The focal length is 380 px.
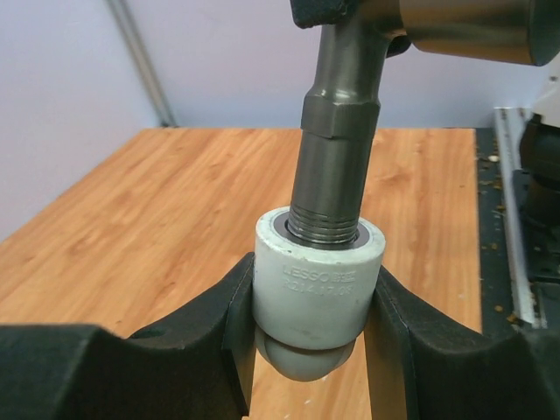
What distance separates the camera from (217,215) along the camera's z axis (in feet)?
1.900

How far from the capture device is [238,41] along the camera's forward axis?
76.4 cm

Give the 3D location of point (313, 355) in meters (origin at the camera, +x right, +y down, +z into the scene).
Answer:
(0.010, 0.041, 0.106)

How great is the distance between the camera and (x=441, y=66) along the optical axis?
2.138 ft

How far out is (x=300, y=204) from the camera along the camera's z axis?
0.096 m

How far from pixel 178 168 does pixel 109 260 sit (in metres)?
0.229

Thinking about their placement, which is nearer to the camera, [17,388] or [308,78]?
[17,388]

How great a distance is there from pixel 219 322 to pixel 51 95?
0.762 meters

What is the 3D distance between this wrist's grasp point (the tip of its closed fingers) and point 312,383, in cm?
24.1

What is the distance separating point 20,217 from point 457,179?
0.702 m

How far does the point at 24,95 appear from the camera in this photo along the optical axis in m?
0.664

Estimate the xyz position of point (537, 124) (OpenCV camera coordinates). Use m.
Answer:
(0.251, -0.083, 0.341)

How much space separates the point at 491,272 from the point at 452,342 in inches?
15.83

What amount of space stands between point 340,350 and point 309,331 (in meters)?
0.015

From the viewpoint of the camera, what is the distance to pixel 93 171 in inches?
30.70

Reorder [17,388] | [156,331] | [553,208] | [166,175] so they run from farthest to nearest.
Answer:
[166,175], [553,208], [156,331], [17,388]

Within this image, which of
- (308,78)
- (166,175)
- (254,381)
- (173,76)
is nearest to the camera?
(254,381)

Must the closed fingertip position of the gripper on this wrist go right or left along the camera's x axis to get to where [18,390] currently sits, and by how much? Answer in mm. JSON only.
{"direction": "left", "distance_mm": 38}

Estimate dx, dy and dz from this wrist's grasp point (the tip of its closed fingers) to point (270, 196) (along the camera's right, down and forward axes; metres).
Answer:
(-0.028, -0.041, 0.441)

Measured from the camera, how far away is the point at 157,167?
740 mm

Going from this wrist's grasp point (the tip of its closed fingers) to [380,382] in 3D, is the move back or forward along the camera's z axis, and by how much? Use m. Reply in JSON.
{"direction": "back", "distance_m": 0.044}

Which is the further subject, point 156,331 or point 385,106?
point 385,106

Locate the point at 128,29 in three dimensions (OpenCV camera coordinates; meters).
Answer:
(-0.311, -0.374, 0.820)

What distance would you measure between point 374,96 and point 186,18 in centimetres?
79.9

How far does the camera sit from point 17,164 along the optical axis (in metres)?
0.662

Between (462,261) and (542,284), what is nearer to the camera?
(542,284)

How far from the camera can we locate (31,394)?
0.112 feet
